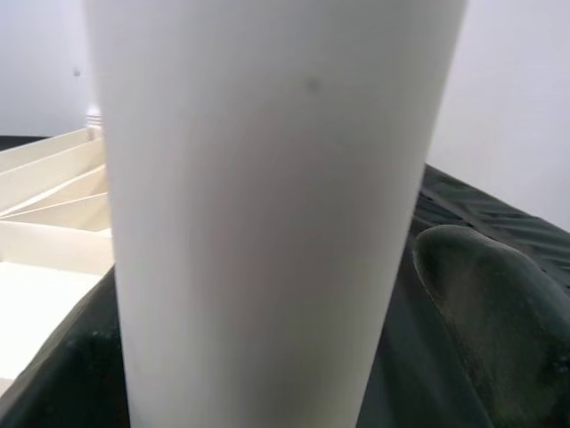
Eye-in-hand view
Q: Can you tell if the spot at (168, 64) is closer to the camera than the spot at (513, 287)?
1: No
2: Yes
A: 2
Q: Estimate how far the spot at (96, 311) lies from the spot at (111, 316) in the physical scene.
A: 3 mm
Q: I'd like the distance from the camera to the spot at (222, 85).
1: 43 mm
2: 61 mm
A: 1
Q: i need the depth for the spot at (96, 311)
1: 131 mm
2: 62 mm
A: 2
